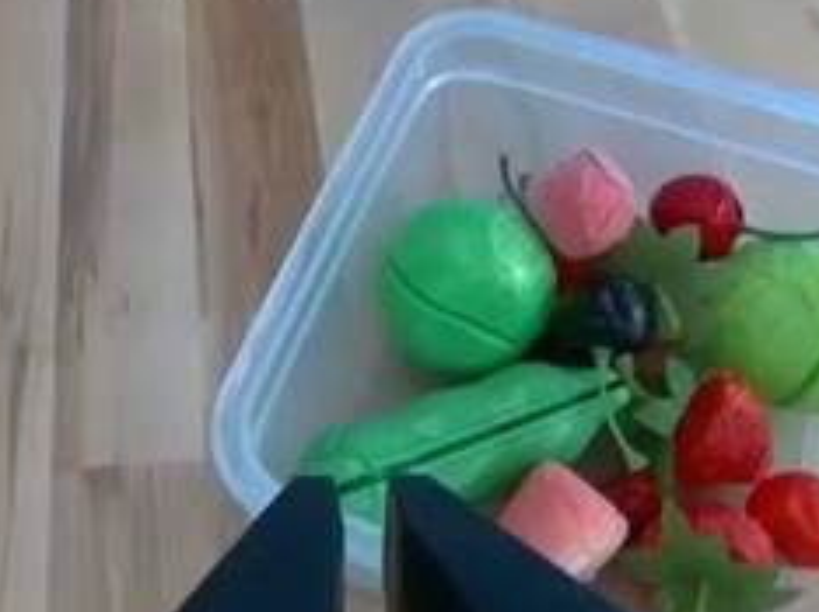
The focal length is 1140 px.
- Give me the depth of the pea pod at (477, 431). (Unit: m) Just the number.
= 0.323
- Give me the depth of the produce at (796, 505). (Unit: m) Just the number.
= 0.315
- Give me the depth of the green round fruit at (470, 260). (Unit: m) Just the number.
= 0.342
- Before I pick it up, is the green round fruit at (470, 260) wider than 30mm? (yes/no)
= yes
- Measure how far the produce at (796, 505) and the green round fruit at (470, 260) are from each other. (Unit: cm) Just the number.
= 11.4
